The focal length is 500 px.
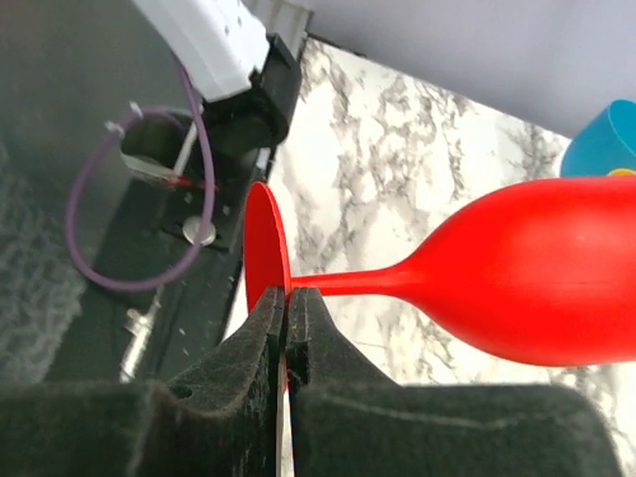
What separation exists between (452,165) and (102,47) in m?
0.435

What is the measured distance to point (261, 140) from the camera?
431mm

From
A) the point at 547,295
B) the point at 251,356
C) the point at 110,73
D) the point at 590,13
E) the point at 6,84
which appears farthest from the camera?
the point at 590,13

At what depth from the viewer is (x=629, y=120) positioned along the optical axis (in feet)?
1.750

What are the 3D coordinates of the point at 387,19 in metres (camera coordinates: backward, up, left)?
(-0.673, 0.296, -0.094)

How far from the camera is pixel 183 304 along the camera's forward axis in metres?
0.448

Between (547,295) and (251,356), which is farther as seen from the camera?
(547,295)

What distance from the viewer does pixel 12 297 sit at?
0.406 m

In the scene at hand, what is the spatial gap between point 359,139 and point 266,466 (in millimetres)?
564

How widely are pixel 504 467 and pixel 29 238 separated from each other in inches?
18.87

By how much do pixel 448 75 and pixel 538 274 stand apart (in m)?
0.618

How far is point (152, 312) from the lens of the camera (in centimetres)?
43.6

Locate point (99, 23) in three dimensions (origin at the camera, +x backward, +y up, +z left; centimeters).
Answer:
(-56.6, 24.7, 25.1)

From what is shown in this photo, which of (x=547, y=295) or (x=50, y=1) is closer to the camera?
(x=547, y=295)

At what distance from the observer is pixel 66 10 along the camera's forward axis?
1.835ft

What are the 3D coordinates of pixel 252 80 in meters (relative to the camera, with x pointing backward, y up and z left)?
(-0.392, 0.124, 0.052)

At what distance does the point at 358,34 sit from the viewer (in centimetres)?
70.1

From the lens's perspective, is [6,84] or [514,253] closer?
[514,253]

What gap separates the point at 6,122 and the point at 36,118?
0.026m

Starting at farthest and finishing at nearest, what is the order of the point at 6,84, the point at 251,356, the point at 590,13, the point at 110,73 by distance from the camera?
the point at 590,13 > the point at 110,73 > the point at 6,84 > the point at 251,356

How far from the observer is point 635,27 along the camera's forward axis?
620mm

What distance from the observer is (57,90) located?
50.8 cm

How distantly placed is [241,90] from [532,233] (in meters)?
0.285
